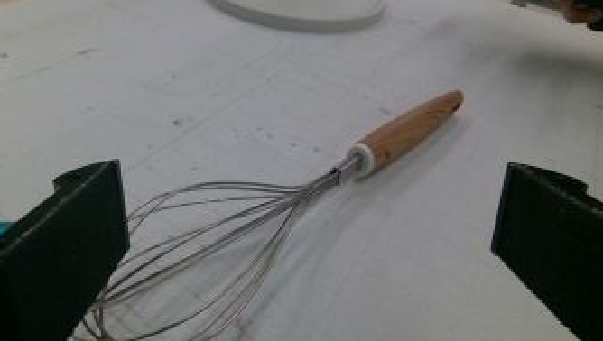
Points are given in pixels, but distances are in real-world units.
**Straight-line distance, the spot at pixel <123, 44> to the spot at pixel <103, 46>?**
Approximately 0.6 in

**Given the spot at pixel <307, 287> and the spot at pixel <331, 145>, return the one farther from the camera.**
The spot at pixel <331, 145>

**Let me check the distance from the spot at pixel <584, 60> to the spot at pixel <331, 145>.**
Approximately 13.6 in

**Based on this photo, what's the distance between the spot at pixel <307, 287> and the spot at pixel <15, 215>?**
Approximately 5.5 in

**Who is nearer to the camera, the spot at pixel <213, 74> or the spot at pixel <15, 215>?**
The spot at pixel <15, 215>

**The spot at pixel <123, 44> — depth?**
Approximately 12.1 in

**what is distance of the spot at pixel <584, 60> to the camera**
Approximately 16.9 in

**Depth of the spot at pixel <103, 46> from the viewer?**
Approximately 11.9 in

